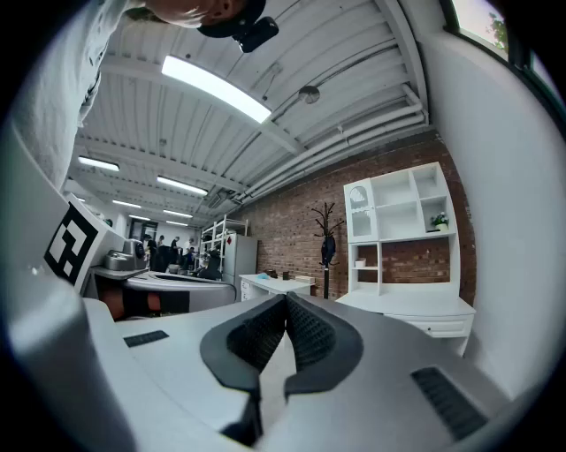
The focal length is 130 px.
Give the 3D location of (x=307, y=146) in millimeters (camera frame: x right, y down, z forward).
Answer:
(369, -1419, 2141)

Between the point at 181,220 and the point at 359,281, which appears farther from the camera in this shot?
the point at 181,220

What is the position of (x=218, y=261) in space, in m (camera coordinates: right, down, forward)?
(-1.529, 0.800, 2.811)

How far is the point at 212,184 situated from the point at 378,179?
12.355 ft

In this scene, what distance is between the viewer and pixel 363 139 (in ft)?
4.668

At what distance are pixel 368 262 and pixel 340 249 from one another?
0.408 meters

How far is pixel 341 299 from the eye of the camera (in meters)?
1.047

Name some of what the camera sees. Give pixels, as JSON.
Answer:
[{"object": "desk", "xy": [416, 304]}]

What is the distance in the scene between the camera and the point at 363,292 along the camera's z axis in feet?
3.854

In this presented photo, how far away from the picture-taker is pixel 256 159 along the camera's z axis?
247.8 centimetres

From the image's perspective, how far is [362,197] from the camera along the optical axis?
1.311 m

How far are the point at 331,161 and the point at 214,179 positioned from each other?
262.1 cm

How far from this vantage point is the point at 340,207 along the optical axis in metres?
1.819

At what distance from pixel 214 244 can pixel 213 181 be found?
5.784ft

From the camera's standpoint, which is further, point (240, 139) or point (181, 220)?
point (181, 220)

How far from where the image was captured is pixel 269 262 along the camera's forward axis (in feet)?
8.792

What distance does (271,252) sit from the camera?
2.703 m

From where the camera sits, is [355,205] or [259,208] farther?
[259,208]
